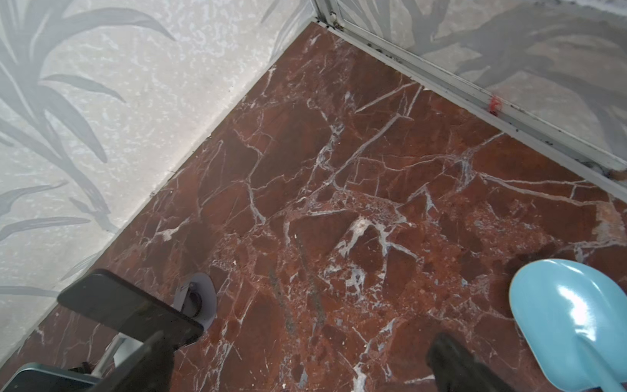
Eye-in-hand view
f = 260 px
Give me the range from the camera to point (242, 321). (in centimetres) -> about 33.7 centimetres
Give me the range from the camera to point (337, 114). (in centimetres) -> about 38.3 centimetres
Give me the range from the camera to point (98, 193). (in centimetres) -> about 47.6 centimetres
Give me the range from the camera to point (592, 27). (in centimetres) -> about 22.1 centimetres
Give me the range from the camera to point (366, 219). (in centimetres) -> about 31.5 centimetres
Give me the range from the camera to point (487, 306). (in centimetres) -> about 24.6 centimetres
